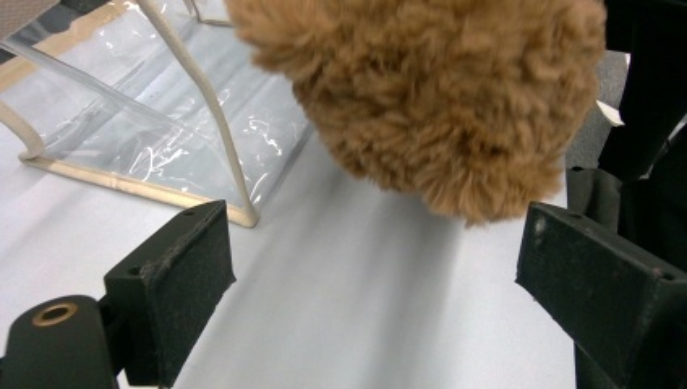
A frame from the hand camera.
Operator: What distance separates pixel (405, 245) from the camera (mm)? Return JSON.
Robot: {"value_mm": 230}
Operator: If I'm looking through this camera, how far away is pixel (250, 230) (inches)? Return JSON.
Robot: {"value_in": 9.4}
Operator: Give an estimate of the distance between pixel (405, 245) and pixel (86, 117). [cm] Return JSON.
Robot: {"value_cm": 30.0}
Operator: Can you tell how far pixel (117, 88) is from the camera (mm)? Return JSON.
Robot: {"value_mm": 336}
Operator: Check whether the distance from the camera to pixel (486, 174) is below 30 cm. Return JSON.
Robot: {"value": true}
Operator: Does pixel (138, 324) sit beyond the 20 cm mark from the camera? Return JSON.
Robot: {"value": false}
